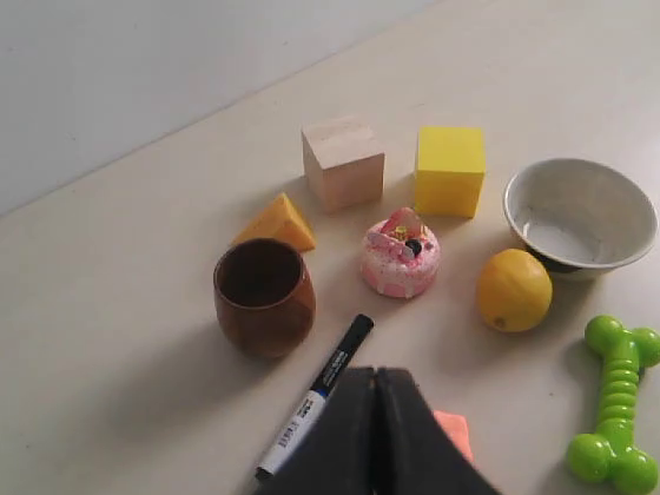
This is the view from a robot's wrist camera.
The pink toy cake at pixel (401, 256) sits 47.0 centimeters from the camera.
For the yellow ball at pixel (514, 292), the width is 5.6 centimeters.
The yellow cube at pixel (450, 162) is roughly 6.0 centimeters across.
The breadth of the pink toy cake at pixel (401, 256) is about 6.9 centimeters.
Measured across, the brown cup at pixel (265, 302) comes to 7.3 centimeters.
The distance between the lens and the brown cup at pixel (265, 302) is 47.7 centimeters.
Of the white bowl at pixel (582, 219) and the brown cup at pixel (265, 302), the brown cup is taller.
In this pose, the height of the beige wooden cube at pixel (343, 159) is 6.3 centimeters.
